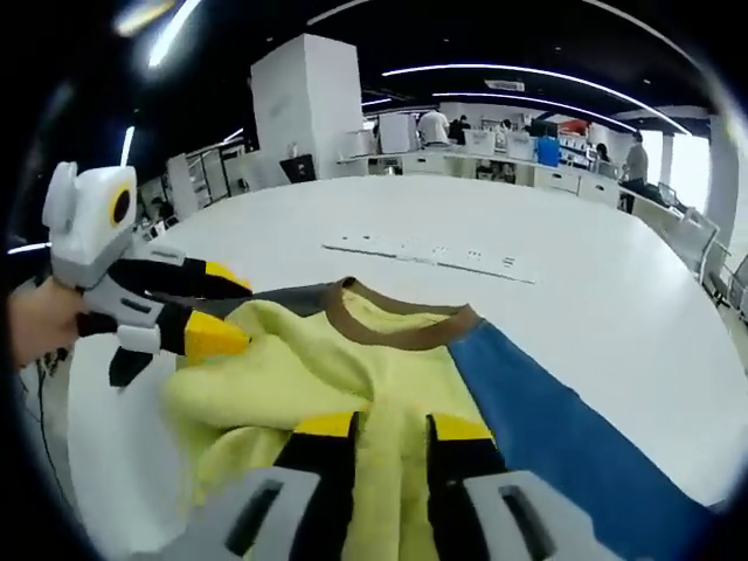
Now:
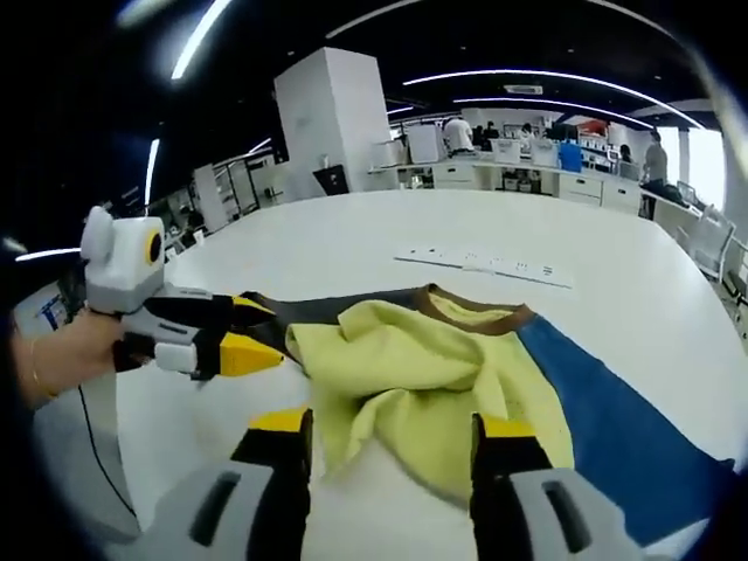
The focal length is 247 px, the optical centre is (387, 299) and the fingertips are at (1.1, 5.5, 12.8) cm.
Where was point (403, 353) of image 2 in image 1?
[272, 376]
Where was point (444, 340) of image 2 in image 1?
[326, 361]
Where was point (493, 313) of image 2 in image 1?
[422, 318]
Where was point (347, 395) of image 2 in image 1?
[207, 424]
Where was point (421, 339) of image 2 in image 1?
[302, 357]
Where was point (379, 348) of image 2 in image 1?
[249, 366]
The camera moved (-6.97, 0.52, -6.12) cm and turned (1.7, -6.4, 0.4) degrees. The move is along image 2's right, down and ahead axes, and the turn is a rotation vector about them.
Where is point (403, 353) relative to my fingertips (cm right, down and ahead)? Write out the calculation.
In image 1: (272, 376)
Lens distortion: too large to triangulate
Depth by eye ≈ 20.5 cm
Right of the camera = (x − centre x) × depth ÷ focal length = (403 − 387) × 20.5 ÷ 247 = 1.3 cm
Down from the camera = (y − centre y) × depth ÷ focal length = (353 − 299) × 20.5 ÷ 247 = 4.5 cm
From the fingertips = (right, down, depth) − fingertips = (1.3, 4.5, 20.5) − (1.1, 5.5, 12.8) = (0.2, -1.0, 7.7) cm
Is that point where the fingertips would close? no
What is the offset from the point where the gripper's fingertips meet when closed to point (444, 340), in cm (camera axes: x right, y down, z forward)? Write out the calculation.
In image 1: (326, 361)
Lens distortion: small
With the camera's turn undone = (326, 361) rotated by (-1.7, 6.4, -0.4) degrees = (355, 368)
Shift in x = 355 − 444 = -89 px
Pixels from centre = 355 − 387 = -32 px
Depth = (focal length × move right − pixels from centre × move ahead) ÷ shift = (247 × (-6.97) − (-32) × (-6.12)) ÷ (-89) = (-1721.59 − 195.84) ÷ (-89) = -1917.43 ÷ (-89) = 21.5 cm
Right of the camera ≈ 5.1 cm
Down from the camera ≈ 3.7 cm
From the fingertips = (right, down, depth) − fingertips = (5.1, 3.7, 21.5) − (1.1, 5.5, 12.8) = (4.0, -1.8, 8.7) cm
Is that point where the fingertips would close? no
